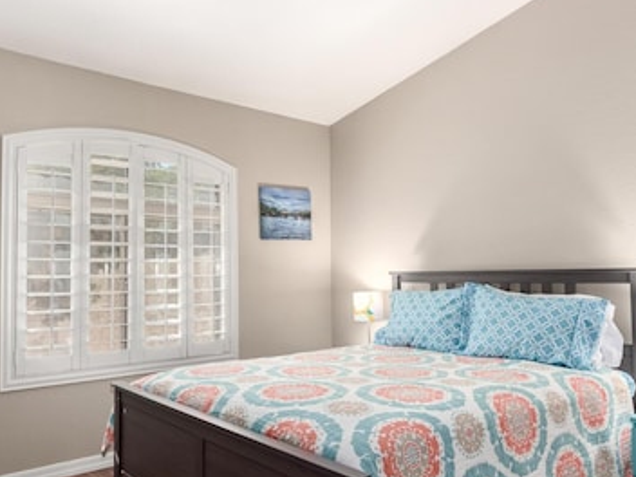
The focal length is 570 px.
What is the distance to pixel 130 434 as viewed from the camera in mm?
2590

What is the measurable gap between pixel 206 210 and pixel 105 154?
82 centimetres

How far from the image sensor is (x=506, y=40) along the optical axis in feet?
12.6

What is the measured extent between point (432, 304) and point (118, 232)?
80.4 inches

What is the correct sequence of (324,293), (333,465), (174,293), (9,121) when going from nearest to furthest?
(333,465)
(9,121)
(174,293)
(324,293)

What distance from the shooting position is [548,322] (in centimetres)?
299

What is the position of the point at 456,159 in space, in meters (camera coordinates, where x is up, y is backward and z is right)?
(0.54, -4.08, 0.96)

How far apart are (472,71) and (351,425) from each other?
9.79ft

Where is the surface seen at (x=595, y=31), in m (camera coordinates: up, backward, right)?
(1.17, -3.42, 1.57)

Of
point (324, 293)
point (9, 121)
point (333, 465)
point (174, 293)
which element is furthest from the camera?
point (324, 293)

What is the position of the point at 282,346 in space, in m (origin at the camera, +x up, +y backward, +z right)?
(-0.87, -4.51, -0.29)

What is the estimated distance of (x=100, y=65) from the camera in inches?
139

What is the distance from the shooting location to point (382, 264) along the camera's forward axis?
453cm

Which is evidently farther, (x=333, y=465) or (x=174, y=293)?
(x=174, y=293)

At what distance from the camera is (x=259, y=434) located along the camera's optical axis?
189 centimetres

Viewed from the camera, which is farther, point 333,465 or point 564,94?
point 564,94

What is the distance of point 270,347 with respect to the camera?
14.5 feet

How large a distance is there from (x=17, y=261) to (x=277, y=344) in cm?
205

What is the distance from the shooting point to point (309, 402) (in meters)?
2.06

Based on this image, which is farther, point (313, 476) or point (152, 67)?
point (152, 67)

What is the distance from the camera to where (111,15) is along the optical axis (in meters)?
3.09

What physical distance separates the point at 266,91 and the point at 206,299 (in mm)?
1588

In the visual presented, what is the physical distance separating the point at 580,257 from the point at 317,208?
217cm
